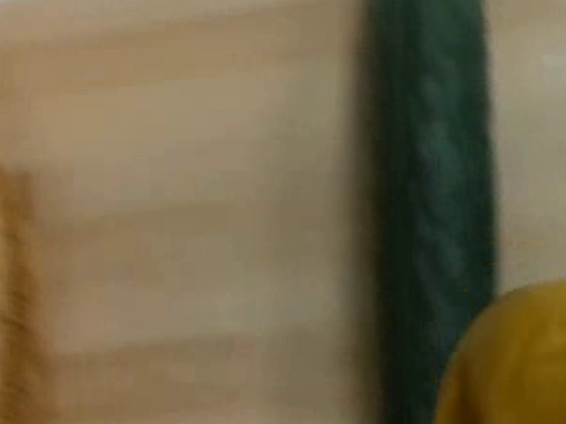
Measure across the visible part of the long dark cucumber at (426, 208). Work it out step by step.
Physical size ~ 3.4 cm
Edge pixels: (379, 210), (495, 207)
Apparent size = sqrt((495 - 379)**2 + (210 - 207)**2) = 116 px
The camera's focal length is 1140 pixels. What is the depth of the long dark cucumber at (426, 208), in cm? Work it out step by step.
Depth = focal length * physical size / apparent size = 1140 * 3.4 / 116 = 33.4 cm
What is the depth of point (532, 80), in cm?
37.6
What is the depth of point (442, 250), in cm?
32.5
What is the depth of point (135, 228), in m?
0.39
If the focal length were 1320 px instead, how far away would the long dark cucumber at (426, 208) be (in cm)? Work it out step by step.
Depth = focal length * physical size / apparent size = 1320 * 3.4 / 116 = 38.7 cm
